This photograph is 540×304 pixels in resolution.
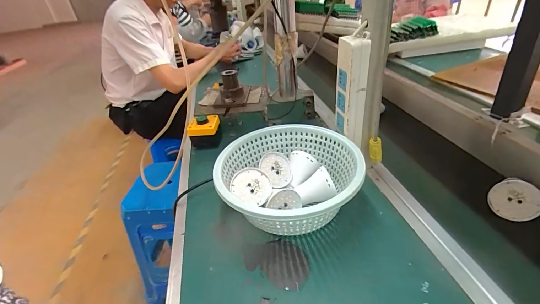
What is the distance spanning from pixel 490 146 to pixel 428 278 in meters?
0.345

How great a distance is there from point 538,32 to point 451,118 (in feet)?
0.883

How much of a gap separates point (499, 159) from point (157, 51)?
3.696ft

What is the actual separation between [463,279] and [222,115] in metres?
0.595

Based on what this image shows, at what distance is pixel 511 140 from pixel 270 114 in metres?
0.513

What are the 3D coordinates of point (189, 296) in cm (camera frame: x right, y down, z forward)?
(-11.2, 20.1, 38.7)

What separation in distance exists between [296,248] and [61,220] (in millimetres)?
2254

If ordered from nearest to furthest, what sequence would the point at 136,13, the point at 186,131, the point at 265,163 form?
the point at 265,163 < the point at 186,131 < the point at 136,13

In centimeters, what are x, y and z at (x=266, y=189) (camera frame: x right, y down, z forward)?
(-0.5, 6.1, 45.7)

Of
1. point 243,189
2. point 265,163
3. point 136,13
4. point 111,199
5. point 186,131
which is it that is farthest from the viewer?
point 111,199

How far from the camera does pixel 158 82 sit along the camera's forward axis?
1146mm

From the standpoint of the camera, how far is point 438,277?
380 mm

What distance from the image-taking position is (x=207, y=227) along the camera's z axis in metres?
0.497

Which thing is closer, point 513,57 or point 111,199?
point 513,57

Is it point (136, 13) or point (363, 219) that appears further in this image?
point (136, 13)

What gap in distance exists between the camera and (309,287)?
381mm

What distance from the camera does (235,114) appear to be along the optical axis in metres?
0.732

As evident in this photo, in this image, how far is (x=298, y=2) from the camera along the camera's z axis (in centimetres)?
162.6

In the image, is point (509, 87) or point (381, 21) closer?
point (381, 21)

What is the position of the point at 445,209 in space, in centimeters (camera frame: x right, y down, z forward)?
(34.8, 11.3, 55.2)

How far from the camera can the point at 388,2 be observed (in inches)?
15.12

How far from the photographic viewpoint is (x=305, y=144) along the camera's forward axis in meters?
0.573

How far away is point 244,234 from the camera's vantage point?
467 millimetres
